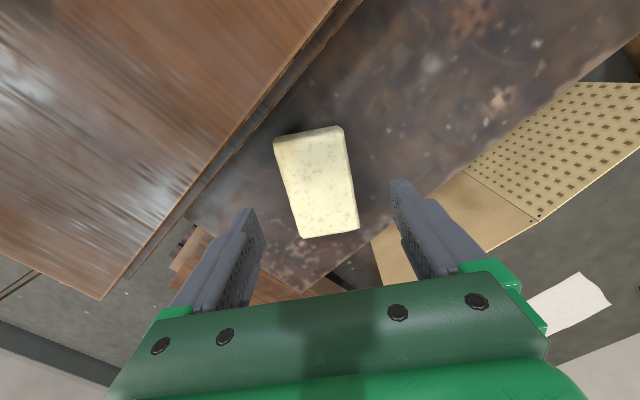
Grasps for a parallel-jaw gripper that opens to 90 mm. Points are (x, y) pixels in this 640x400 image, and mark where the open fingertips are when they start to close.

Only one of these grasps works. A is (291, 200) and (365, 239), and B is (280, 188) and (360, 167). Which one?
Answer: B

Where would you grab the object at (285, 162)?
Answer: [[278, 188], [362, 171]]

